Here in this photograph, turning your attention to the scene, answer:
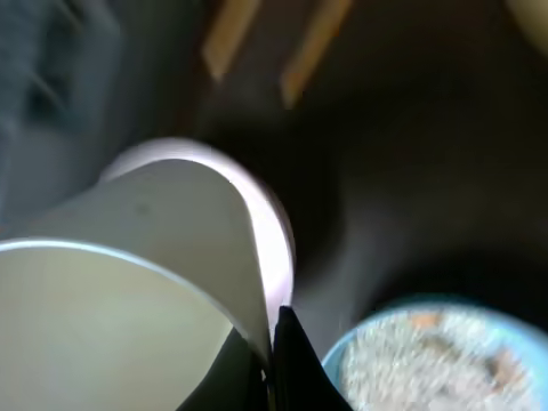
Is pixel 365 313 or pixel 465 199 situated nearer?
pixel 465 199

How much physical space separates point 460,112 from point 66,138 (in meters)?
0.20

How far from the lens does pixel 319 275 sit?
220mm

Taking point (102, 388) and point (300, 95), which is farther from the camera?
point (300, 95)

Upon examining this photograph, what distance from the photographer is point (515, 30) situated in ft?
0.58

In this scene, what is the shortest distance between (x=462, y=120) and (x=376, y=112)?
0.04 meters

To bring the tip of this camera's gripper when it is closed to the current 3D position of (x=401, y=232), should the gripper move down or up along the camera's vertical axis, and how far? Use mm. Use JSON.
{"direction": "up", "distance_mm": 20}

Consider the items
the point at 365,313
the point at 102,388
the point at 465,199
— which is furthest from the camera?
the point at 365,313

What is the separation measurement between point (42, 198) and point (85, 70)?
7.0 cm

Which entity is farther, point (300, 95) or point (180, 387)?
point (300, 95)

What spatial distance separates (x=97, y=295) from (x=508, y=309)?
19.2 cm

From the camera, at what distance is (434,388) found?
0.648 ft

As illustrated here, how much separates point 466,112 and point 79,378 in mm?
199

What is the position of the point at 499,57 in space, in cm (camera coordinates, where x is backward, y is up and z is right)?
(-17.9, 7.1, 10.8)

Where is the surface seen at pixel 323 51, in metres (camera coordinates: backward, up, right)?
(-0.204, 0.084, 0.027)

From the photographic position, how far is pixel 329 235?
0.705 ft

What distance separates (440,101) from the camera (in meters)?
0.19

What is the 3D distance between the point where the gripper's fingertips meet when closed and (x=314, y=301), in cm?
13.2

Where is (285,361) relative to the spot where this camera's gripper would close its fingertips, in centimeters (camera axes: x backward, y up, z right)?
(2.5, 0.5, 0.5)

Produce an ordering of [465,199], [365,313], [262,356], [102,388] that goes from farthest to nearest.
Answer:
1. [365,313]
2. [465,199]
3. [102,388]
4. [262,356]

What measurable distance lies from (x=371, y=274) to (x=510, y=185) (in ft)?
0.27

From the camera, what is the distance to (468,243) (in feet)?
0.63

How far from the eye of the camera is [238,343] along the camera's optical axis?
3.04 inches

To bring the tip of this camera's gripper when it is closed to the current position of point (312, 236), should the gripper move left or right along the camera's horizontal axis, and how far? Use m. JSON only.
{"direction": "right", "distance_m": 0.025}

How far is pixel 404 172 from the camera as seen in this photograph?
198mm

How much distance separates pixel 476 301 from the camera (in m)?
0.19

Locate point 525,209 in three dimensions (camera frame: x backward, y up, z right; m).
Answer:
(-0.183, -0.002, 0.123)
